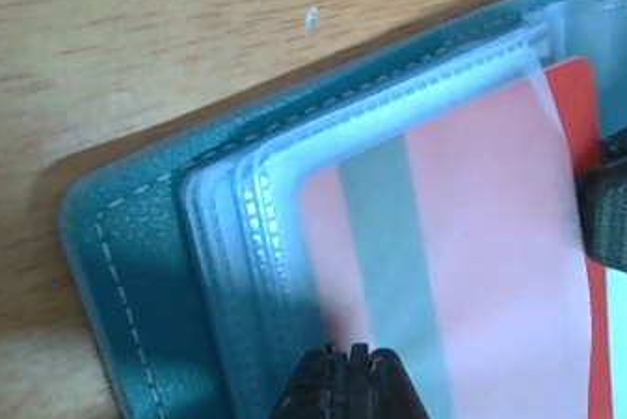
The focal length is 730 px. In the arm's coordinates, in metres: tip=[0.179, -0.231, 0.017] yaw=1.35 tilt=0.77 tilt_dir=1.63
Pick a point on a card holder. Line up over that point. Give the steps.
Card holder: pixel (136, 287)
Where the gripper would land: (297, 356)
Error right in the image ≈ -0.024 m
Error up in the image ≈ 0.019 m
Image right, in the arm's axes = (cos(yaw), sin(yaw)) = (cos(1.35), sin(1.35)) = (0.219, 0.976)
Image up, in the arm's axes = (-sin(yaw), cos(yaw)) = (-0.976, 0.219)
Move = error right × image right + error up × image up = -0.024 × (0.219, 0.976) + 0.019 × (-0.976, 0.219) = (-0.024, -0.019) m
Goal = tip + move = (0.179, -0.231) + (-0.024, -0.019) = (0.155, -0.250) m
Distance to move = √((-0.024)² + (-0.019)²) = 0.031 m
Lined up before moving (within 0.02 m)? 0.031 ≥ 0.02, so no
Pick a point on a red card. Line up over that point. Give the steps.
Red card: pixel (601, 371)
Where the gripper would land: (297, 356)
Error right in the image ≈ 0.059 m
Error up in the image ≈ -0.020 m
Image right, in the arm's axes = (cos(yaw), sin(yaw)) = (cos(1.35), sin(1.35)) = (0.219, 0.976)
Image up, in the arm's axes = (-sin(yaw), cos(yaw)) = (-0.976, 0.219)
Move = error right × image right + error up × image up = 0.059 × (0.219, 0.976) + (-0.020) × (-0.976, 0.219) = (0.032, 0.053) m
Goal = tip + move = (0.179, -0.231) + (0.032, 0.053) = (0.211, -0.178) m
Distance to move = √(0.032² + 0.053²) = 0.062 m
Lined up before moving (within 0.02 m)? 0.062 ≥ 0.02, so no
